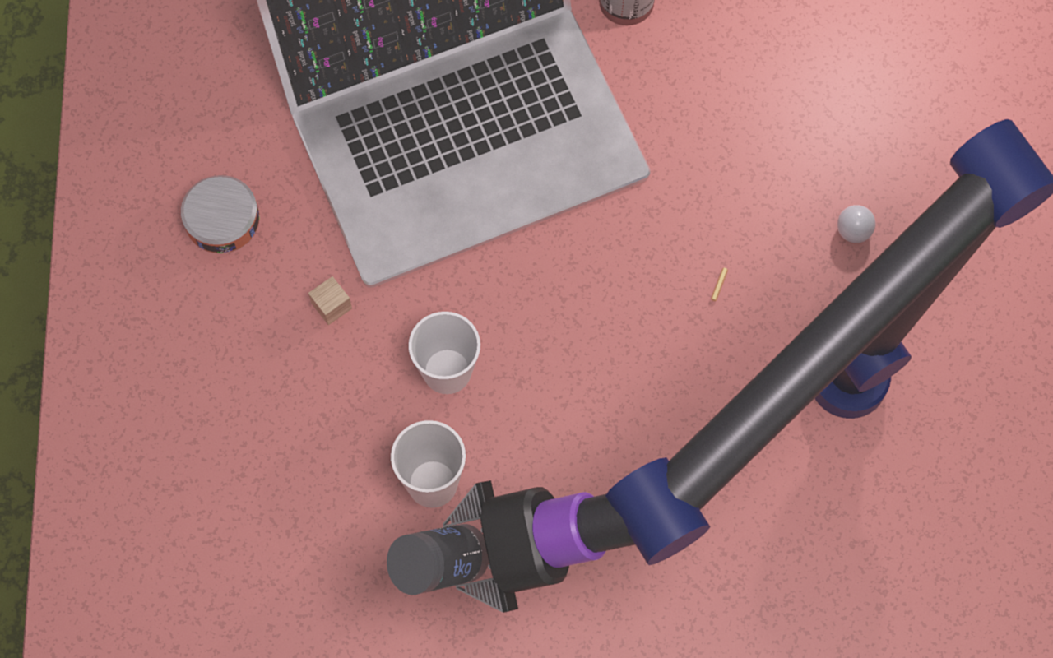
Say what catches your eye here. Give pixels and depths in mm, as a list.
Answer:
- cube [330,300]: 2055 mm

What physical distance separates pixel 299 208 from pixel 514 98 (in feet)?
0.918

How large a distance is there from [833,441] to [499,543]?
49.9 cm

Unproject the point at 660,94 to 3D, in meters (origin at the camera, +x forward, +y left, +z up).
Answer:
(2.182, -0.157, 0.274)

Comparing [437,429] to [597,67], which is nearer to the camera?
[437,429]

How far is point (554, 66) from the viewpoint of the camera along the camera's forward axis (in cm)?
218.0

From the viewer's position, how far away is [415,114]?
2.157 m

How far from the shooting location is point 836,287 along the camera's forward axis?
2099 mm

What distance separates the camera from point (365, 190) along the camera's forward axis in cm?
212.5

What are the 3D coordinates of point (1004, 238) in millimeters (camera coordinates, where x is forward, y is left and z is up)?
(2121, -543, 103)

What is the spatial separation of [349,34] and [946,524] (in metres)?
0.851

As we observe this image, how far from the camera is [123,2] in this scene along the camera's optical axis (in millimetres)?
2221

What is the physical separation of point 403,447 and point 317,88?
1.502 ft

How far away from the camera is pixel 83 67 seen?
2.191 meters

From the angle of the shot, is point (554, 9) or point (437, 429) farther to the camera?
point (554, 9)

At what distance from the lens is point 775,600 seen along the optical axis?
197.5cm

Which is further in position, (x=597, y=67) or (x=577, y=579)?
(x=597, y=67)

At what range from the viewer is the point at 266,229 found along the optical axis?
2120mm
